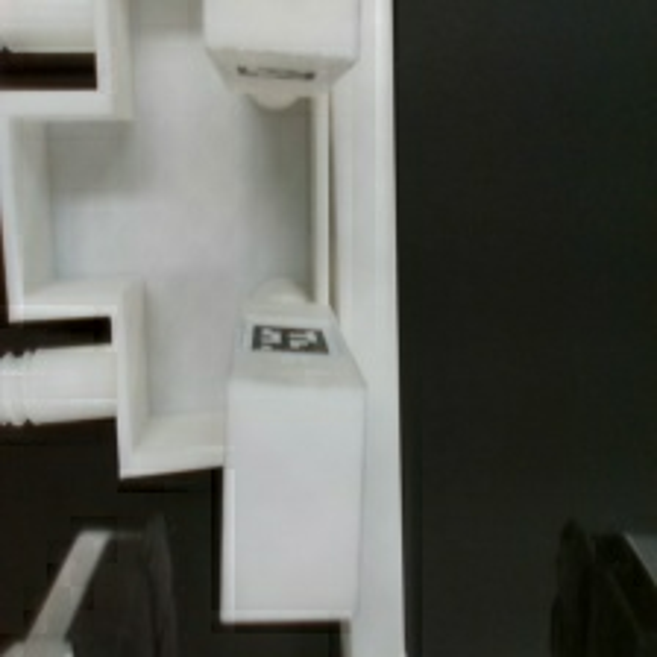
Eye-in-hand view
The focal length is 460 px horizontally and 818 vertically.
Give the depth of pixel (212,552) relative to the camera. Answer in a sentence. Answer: I'd estimate 19.1 centimeters.
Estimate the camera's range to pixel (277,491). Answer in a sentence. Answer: Pixel (277,491) sits about 9.9 centimeters away.
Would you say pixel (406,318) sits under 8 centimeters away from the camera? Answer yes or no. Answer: no
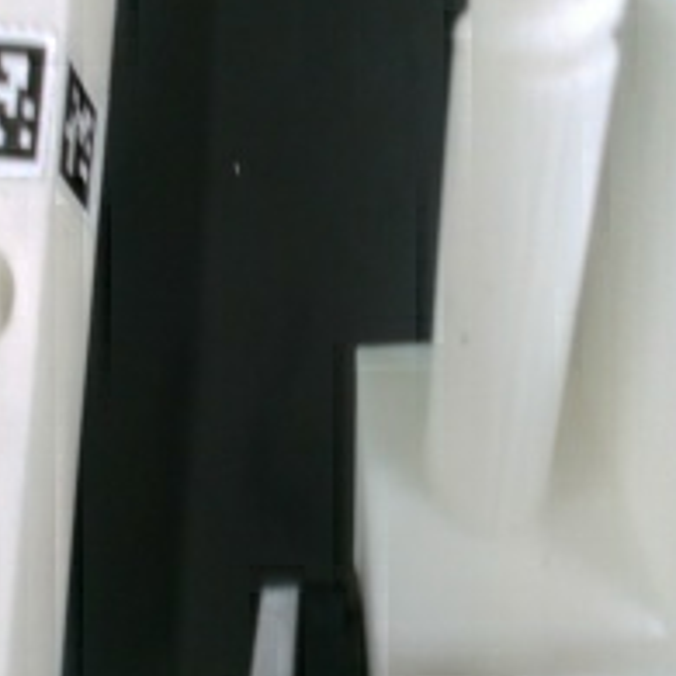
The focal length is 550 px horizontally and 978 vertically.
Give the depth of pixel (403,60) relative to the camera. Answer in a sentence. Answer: I'd estimate 19.3 centimeters.
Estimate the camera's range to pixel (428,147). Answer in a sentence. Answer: Pixel (428,147) sits about 18.9 centimeters away.
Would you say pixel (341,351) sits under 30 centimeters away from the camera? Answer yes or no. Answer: yes
